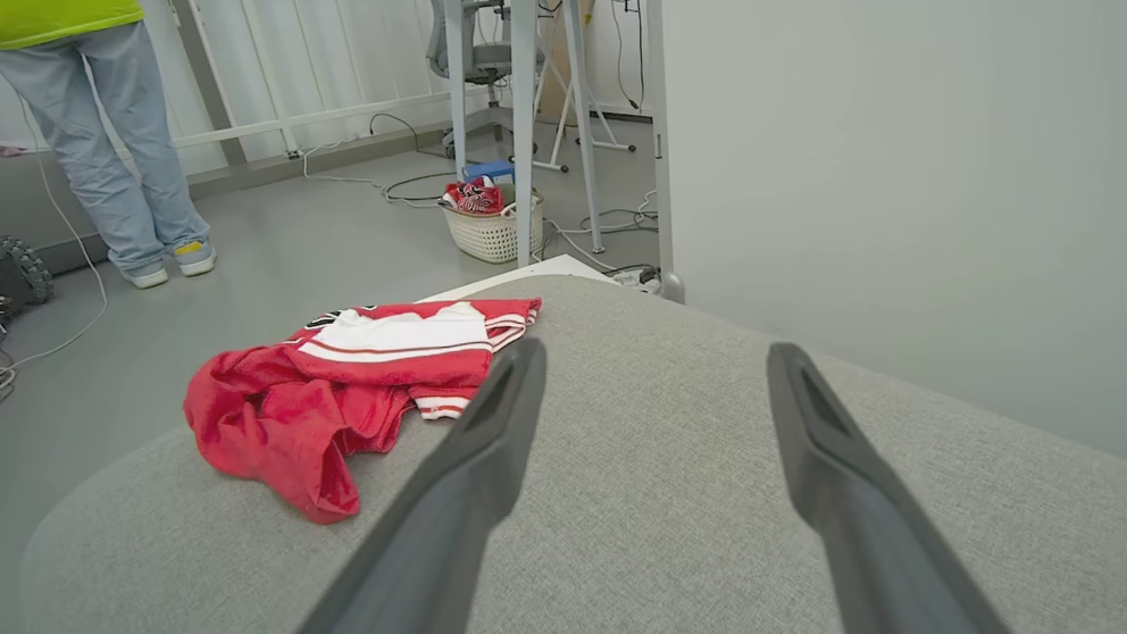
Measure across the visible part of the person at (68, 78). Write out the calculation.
Physical size ≈ 32.2 cm
Edges: (23, 102), (150, 38)
Apparent size = √((150 - 23)² + (102 - 38)²) = 142 px
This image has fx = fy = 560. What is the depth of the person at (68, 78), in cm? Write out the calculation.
Distance = focal length · physical size / apparent size = 560 · 32.2 / 142 = 127.0 cm
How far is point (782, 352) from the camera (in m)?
0.101
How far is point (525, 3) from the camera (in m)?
1.110
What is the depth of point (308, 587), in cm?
29.0
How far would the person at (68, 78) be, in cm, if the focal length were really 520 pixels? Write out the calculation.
Distance = focal length · physical size / apparent size = 520 · 32.2 / 142 = 117.9 cm
